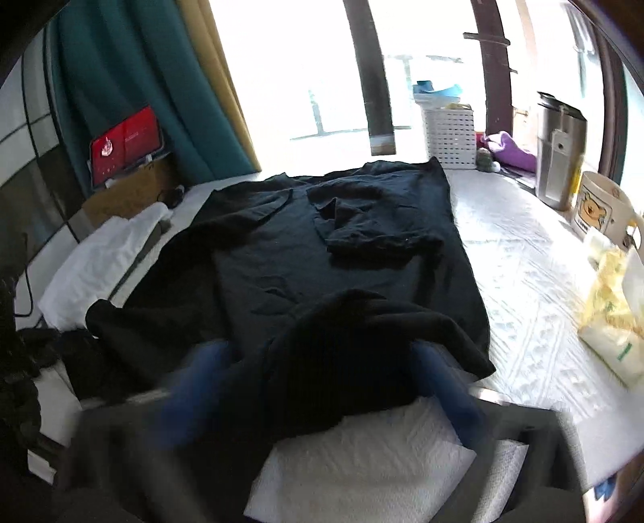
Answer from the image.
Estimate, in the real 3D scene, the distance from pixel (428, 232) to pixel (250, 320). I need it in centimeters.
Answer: 19.2
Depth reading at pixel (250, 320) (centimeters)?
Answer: 21.9
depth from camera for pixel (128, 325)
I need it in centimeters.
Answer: 21.2
